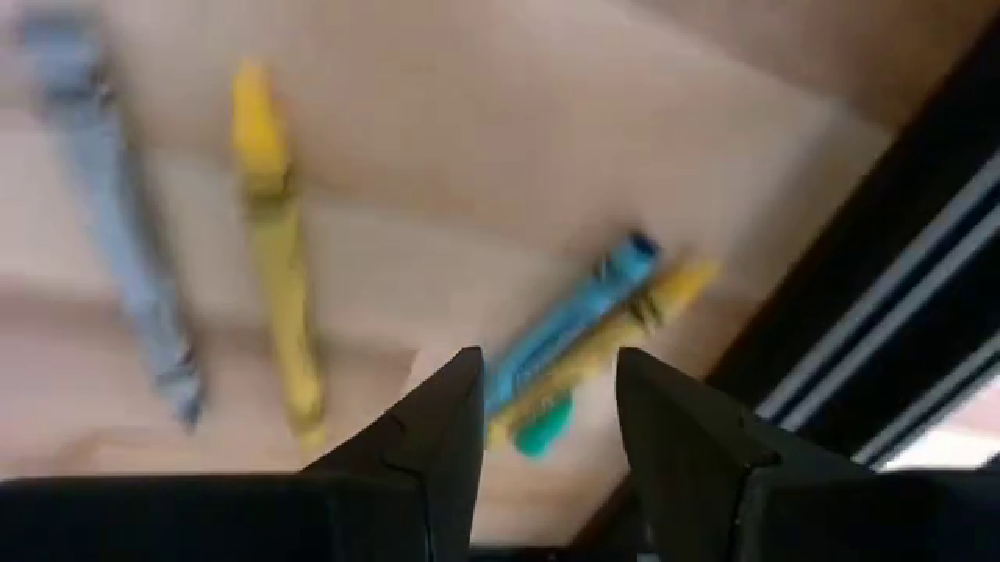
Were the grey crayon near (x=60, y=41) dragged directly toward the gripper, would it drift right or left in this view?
right
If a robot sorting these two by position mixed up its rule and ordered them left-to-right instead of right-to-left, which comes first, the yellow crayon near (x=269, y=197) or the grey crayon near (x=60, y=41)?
the grey crayon
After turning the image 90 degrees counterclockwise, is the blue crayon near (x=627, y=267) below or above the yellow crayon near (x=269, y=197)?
above
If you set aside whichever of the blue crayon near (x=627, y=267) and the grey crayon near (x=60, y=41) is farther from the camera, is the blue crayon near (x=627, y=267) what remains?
no
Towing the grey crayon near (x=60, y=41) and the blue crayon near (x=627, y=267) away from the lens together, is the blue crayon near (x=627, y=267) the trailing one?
no
